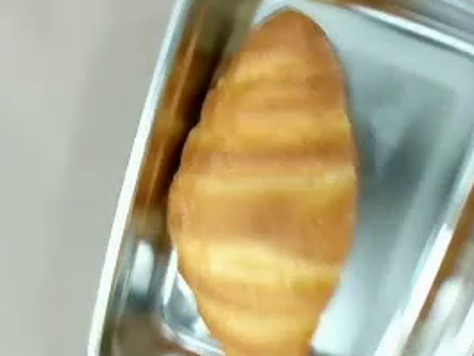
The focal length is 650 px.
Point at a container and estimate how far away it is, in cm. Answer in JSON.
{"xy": [458, 86], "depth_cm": 23.9}
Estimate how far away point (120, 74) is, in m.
0.252
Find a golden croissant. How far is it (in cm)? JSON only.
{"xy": [263, 186], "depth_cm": 21.4}
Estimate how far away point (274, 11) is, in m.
0.237
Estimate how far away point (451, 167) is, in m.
0.249
